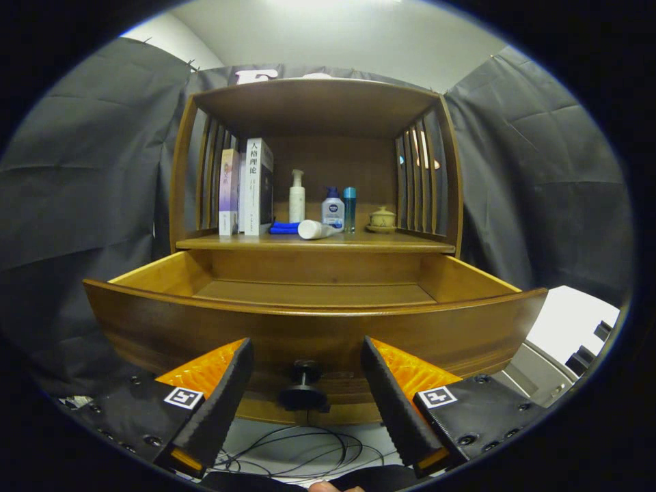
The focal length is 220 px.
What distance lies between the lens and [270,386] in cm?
15.0

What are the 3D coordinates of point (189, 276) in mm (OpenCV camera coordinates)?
(-263, 65, 366)

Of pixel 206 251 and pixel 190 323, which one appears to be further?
pixel 206 251

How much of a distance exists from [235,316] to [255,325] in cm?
1.6

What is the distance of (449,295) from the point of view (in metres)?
0.344

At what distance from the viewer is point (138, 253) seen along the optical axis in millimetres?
666

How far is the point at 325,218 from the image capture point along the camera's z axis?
1.933ft

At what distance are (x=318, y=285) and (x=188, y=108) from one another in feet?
1.768

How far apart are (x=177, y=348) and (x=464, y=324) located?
0.816ft

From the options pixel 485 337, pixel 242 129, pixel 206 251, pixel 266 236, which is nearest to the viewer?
pixel 485 337

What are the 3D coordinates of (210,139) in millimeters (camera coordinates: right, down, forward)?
(-301, -327, 467)

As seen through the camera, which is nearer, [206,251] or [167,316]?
[167,316]

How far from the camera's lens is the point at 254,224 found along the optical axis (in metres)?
0.488

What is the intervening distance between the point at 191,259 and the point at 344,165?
0.552m

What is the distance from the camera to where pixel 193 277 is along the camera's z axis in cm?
37.9

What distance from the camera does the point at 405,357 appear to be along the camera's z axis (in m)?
0.114

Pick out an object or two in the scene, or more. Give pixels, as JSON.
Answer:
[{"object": "drawer knob", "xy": [303, 387]}]

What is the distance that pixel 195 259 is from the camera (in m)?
0.389
